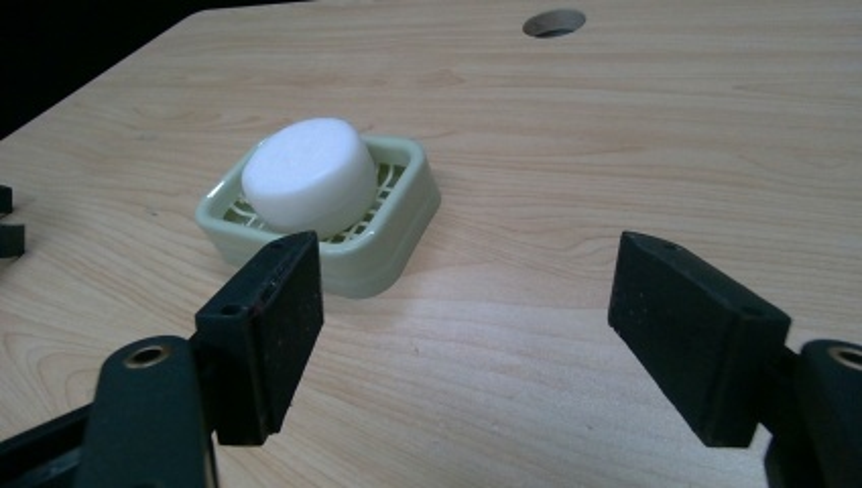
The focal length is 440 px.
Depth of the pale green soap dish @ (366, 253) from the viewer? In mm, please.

About 199 mm from the camera.

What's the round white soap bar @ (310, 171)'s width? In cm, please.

Around 6.1 cm, I'd say.

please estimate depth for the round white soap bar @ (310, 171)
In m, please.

It's roughly 0.207 m from the lens.

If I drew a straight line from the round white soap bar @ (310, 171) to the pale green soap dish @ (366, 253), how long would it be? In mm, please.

Estimated: 48 mm.

